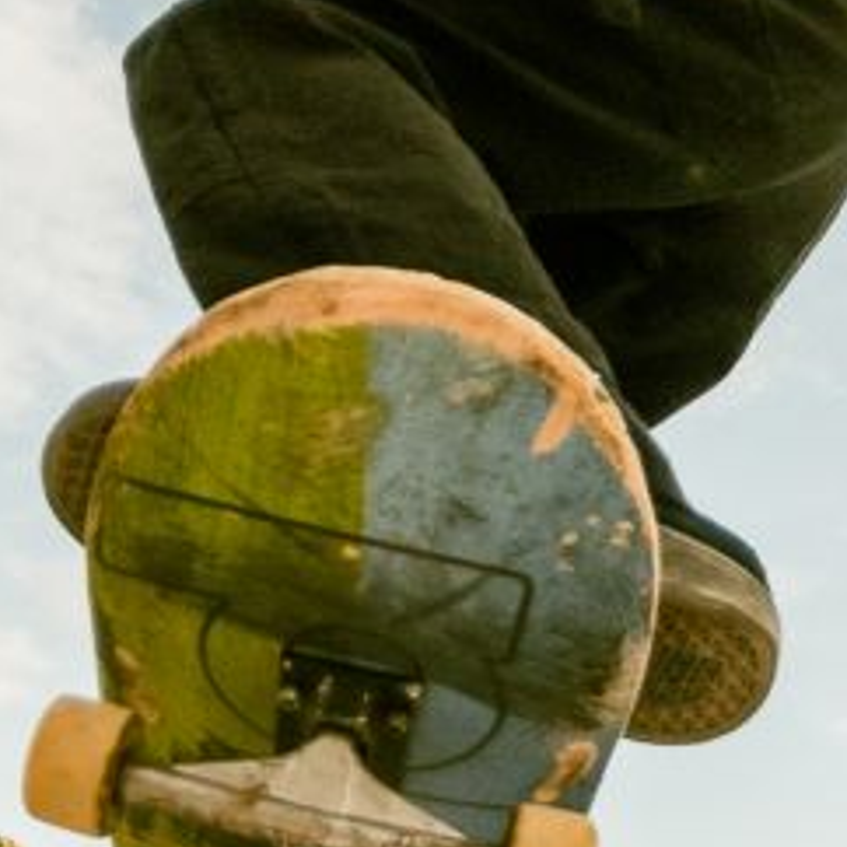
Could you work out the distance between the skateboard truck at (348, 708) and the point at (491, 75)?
~0.397 m
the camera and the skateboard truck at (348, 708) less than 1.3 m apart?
Yes
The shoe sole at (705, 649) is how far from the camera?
~0.956 m
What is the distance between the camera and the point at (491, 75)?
~1.036 m
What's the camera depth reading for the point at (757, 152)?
~1.124 m
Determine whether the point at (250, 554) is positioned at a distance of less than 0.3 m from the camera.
No
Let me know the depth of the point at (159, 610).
~0.808 m
